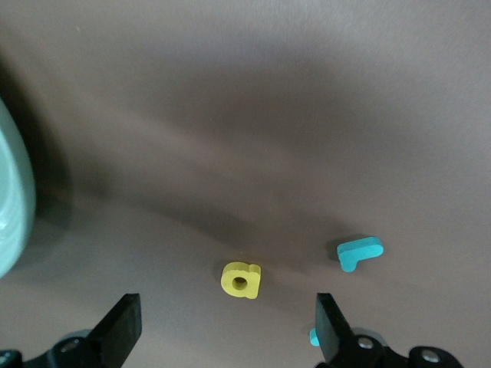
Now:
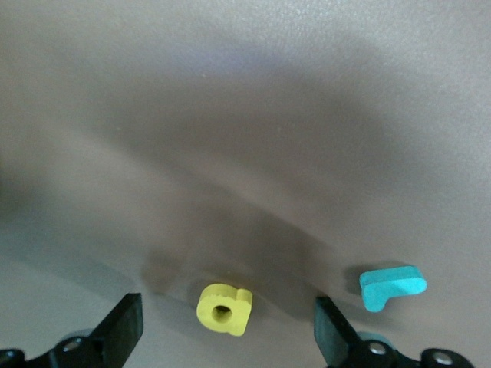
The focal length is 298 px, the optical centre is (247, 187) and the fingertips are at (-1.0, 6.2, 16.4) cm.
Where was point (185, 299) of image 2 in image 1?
[211, 275]
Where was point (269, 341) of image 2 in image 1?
[276, 300]
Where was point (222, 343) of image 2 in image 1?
[241, 306]
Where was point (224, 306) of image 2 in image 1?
[241, 277]
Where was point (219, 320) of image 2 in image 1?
[237, 288]
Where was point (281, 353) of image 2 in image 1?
[286, 309]
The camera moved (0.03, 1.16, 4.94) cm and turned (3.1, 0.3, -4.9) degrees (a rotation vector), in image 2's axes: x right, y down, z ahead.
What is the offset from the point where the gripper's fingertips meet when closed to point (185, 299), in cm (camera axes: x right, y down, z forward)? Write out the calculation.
Same point in image 1: (211, 275)
Lens distortion: small
Corrected for the turn = (211, 275) rotated by (-3.1, -0.3, 4.9) degrees = (201, 289)
Shift in x = 201 - 185 = 16 px
Pixels from centre = 201 - 247 = -46 px
Depth = (focal length * move right - pixels from centre * move ahead) / shift = (298 * 0.03 - (-46) * 4.94) / 16 = (8.94 - (-227.24)) / 16 = 236.18 / 16 = 14.8 cm
Right of the camera = (x - centre x) * depth / focal length = (185 - 247) * 14.8 / 298 = -3.1 cm
Down from the camera = (y - centre y) * depth / focal length = (299 - 187) * 14.8 / 298 = 5.6 cm
From the fingertips = (right, down, depth) - fingertips = (-3.1, 5.6, 14.8) - (-1.0, 6.2, 16.4) = (-2.1, -0.6, -1.6) cm
Between the fingers? maybe
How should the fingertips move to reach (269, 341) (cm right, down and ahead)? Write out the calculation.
Same point in image 1: (276, 300)
Lens distortion: small
Corrected for the turn = (276, 300) rotated by (-3.1, -0.3, 4.9) degrees = (264, 321)
Shift in y = 321 - 341 = -20 px
Pixels from centre = 321 - 187 = 134 px
Depth = (focal length * move down - pixels from centre * move ahead) / shift = (298 * 1.16 - 134 * 4.94) / (-20) = (345.68 - 661.96) / (-20) = -316.28 / (-20) = 15.8 cm
Right of the camera = (x - centre x) * depth / focal length = (269 - 247) * 15.8 / 298 = 1.2 cm
Down from the camera = (y - centre y) * depth / focal length = (341 - 187) * 15.8 / 298 = 8.2 cm
From the fingertips = (right, down, depth) - fingertips = (1.2, 8.2, 15.8) - (-1.0, 6.2, 16.4) = (2.2, 2.0, -0.6) cm
Between the fingers? no
